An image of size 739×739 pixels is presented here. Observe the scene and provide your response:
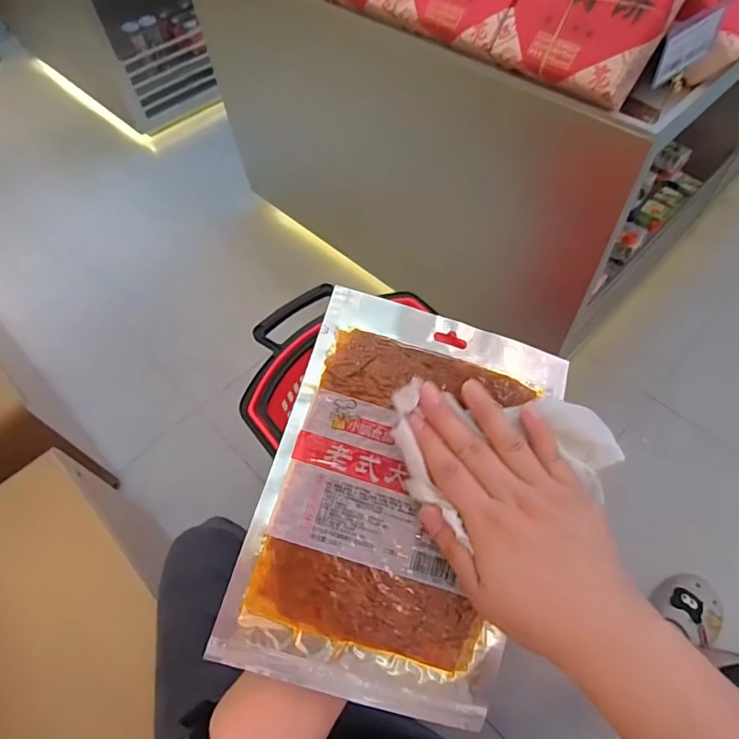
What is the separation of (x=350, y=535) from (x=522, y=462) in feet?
0.389

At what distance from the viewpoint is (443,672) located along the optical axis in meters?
0.308

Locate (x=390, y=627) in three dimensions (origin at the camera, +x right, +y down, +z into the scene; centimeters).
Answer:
(1.4, 16.2, 31.2)

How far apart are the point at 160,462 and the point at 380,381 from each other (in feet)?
3.352

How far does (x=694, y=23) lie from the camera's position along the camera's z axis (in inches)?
22.16

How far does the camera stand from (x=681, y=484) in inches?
51.78

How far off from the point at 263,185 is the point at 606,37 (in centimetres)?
112.8

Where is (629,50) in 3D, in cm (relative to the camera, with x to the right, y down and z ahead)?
(31.9, -39.0, 59.8)

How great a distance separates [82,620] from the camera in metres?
0.717

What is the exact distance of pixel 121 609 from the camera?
733 mm

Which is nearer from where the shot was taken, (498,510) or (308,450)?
(498,510)

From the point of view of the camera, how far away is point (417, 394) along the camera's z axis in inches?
12.66

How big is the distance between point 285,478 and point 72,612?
0.602 meters

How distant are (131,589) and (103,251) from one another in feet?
3.382

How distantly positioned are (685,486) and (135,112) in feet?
6.808

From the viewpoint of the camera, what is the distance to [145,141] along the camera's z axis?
5.943 ft

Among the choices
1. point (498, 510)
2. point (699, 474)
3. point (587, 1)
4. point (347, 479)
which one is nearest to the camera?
point (498, 510)

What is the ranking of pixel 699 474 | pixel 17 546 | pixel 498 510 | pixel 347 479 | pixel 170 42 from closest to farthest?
pixel 498 510 → pixel 347 479 → pixel 17 546 → pixel 699 474 → pixel 170 42

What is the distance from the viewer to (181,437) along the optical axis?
4.042ft

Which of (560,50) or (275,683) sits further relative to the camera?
(560,50)

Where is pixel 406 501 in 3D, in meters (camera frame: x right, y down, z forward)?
(0.025, 0.087, 0.329)

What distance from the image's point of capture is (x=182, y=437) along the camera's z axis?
1234mm
